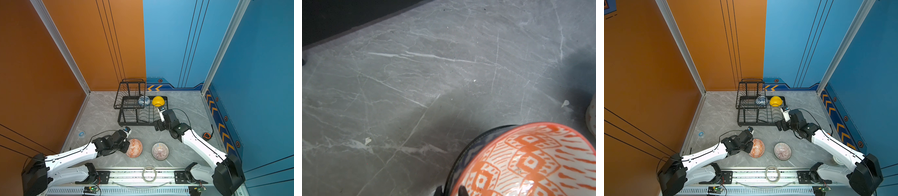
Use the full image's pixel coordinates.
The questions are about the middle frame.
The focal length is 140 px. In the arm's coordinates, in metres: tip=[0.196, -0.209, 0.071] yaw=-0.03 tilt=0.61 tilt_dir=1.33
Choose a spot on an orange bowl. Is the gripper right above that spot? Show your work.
Orange bowl: at (536, 182)
Spot straight below the gripper: (442, 171)
Offset right in the image: about 0.086 m
Offset up in the image: about -0.004 m
Image right, in the arm's axes = (cos(yaw), sin(yaw)) = (cos(-0.03), sin(-0.03)) = (1.000, -0.030)
Image up, in the arm's axes = (-sin(yaw), cos(yaw)) = (0.030, 1.000)
Move = offset right * image right + offset up * image up = 0.086 * (1.000, -0.030) + (-0.004) * (0.030, 1.000) = (0.086, -0.007) m
New position = tip + move = (0.196, -0.209) + (0.086, -0.007) = (0.282, -0.216) m
Length of the move = sqrt(0.086^2 + (-0.007)^2) = 0.086 m
Lined up (within 0.02 m)? 0.086 >= 0.02, so no
